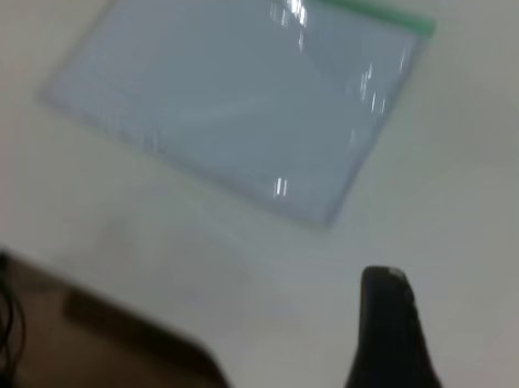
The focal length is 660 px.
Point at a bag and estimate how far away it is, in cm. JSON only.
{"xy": [240, 72], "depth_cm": 65.1}
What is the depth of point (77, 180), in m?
0.615
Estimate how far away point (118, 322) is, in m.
1.373
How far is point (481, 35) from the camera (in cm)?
65.0
